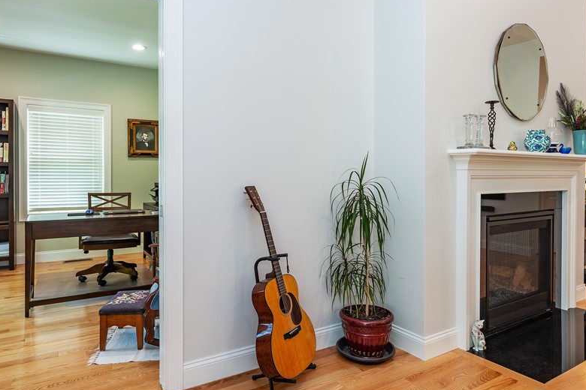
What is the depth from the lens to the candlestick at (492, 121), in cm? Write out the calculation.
Edges: (492, 99), (488, 147)
Real span across the line of sight: about 31.9 cm
Span in the image = sqrt((492 - 488)^2 + (147 - 99)^2) = 48 px
Focal length: about 360 px
Depth = focal length * real span / span in the image = 360 * 31.9 / 48 = 239.2 cm
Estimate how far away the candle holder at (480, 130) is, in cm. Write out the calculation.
Edges: (480, 114), (480, 147)
Real span across the line of sight: about 21.5 cm
Span in the image = 147 - 114 = 33 px
Depth = focal length * real span / span in the image = 360 * 21.5 / 33 = 234.5 cm
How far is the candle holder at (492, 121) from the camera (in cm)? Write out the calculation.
Edges: (492, 99), (492, 149)
Real span across the line of sight: about 32.9 cm
Span in the image = 149 - 99 = 50 px
Depth = focal length * real span / span in the image = 360 * 32.9 / 50 = 236.9 cm
